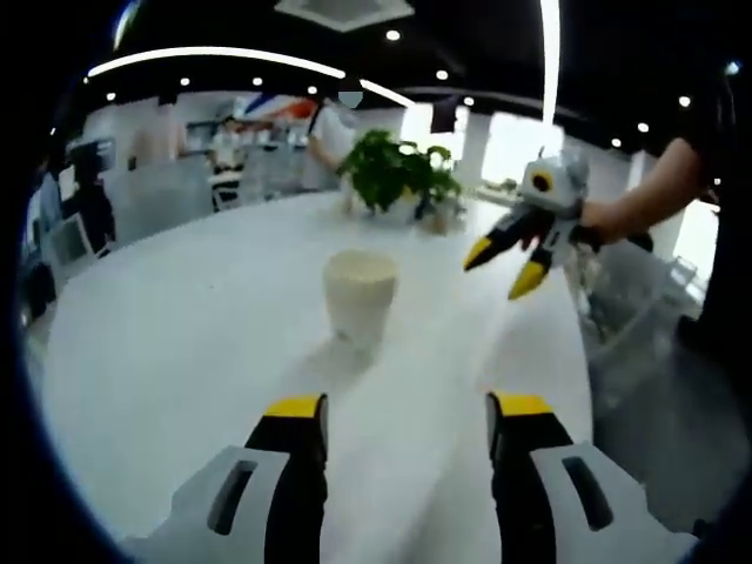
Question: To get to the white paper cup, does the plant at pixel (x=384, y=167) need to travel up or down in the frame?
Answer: Down

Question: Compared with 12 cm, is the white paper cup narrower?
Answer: Yes

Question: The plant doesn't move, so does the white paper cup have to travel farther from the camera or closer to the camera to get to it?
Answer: Farther

